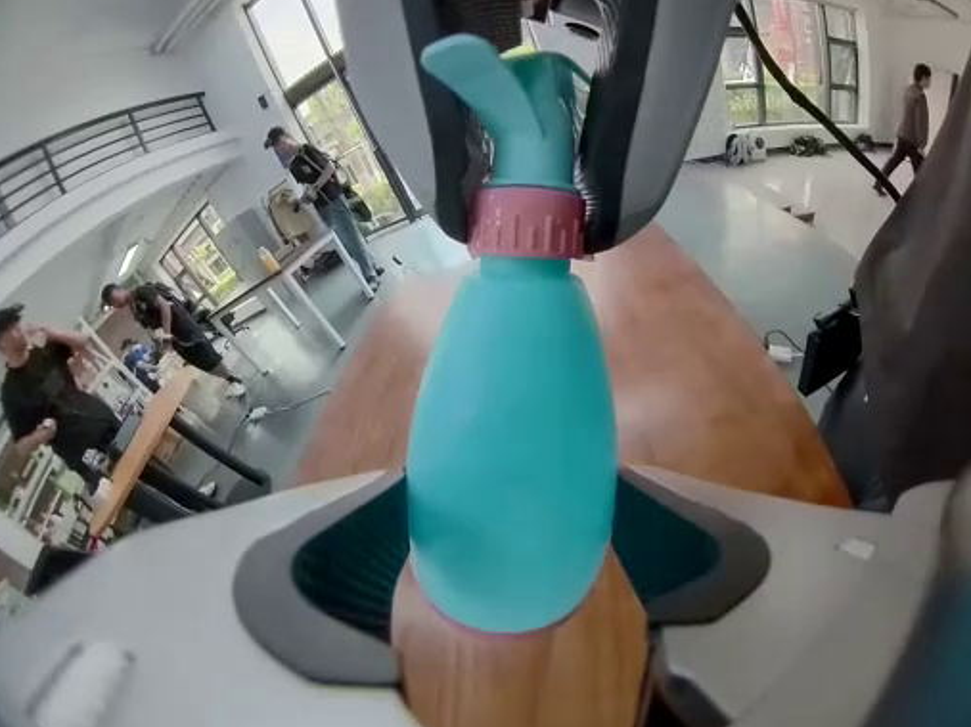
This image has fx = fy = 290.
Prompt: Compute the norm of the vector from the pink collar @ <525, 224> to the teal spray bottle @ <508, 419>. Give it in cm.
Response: About 4.4 centimetres.

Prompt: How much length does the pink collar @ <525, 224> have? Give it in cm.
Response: About 2.7 centimetres.

